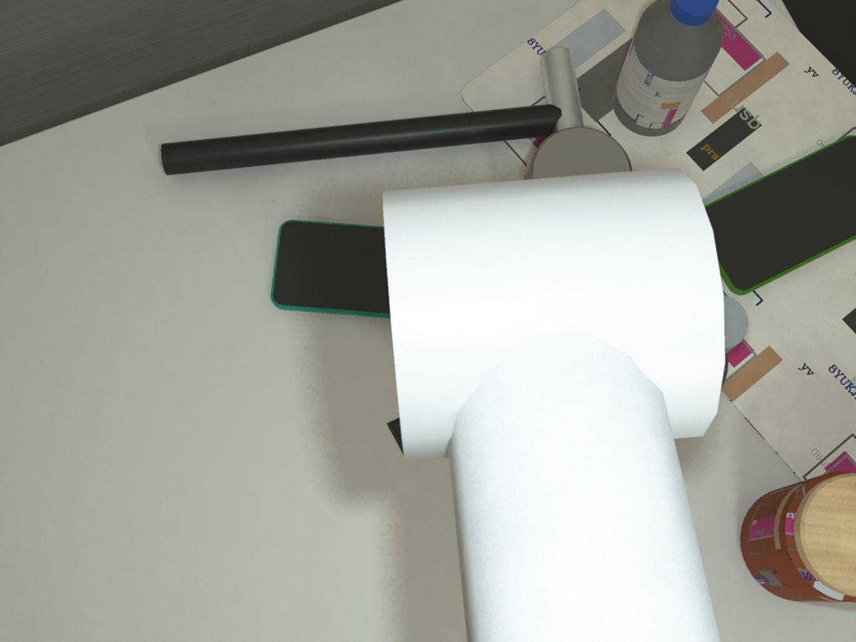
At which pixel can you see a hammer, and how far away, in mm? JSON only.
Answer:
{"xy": [391, 131], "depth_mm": 801}

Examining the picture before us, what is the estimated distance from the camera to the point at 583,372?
31.8 cm

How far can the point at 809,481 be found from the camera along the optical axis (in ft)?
2.141

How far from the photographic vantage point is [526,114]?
80.4 cm

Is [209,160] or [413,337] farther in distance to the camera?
[209,160]

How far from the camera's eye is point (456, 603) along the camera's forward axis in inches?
28.99

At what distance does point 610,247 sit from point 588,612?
115 millimetres

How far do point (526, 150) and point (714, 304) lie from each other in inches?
20.29

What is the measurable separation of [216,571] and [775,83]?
1.908 ft

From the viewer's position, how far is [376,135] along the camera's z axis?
80.1cm

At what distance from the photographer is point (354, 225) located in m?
0.803

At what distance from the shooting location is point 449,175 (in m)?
0.822

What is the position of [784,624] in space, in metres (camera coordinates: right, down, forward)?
(0.253, 0.215, 0.732)

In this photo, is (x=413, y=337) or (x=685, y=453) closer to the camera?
(x=413, y=337)

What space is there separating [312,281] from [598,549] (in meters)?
0.530

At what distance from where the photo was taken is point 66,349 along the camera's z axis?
2.578ft

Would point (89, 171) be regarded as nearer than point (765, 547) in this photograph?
No

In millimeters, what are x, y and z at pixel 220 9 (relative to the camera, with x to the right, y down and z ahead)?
(-206, -308, 1020)
